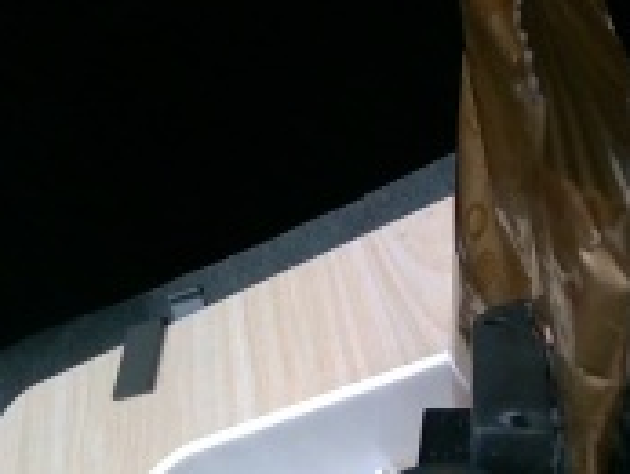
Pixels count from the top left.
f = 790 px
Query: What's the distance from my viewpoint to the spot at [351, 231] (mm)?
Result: Roughly 1226 mm.
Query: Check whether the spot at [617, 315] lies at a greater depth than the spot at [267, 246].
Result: No.
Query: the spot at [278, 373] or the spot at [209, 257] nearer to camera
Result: The spot at [278, 373].
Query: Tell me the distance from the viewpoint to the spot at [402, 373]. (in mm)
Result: Roughly 215 mm.
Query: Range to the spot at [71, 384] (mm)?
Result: Roughly 431 mm.
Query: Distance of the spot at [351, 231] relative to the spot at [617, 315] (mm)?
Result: Roughly 1155 mm.
